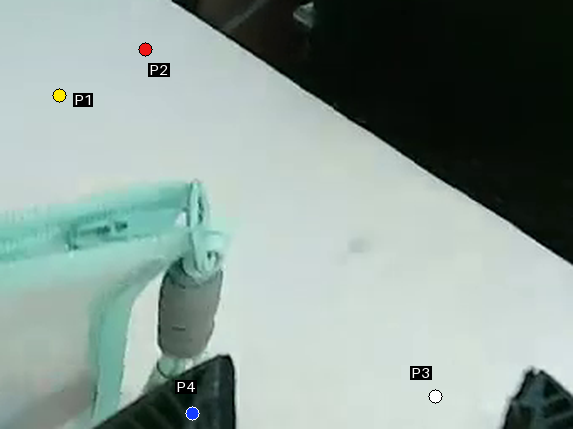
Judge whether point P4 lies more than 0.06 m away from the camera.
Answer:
yes
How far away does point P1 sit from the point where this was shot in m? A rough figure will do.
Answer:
0.47 m
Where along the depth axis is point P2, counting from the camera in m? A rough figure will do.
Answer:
0.52 m
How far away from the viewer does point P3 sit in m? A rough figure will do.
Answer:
0.42 m
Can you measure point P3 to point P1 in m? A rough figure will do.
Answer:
0.29 m
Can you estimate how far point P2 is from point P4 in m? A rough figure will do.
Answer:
0.43 m
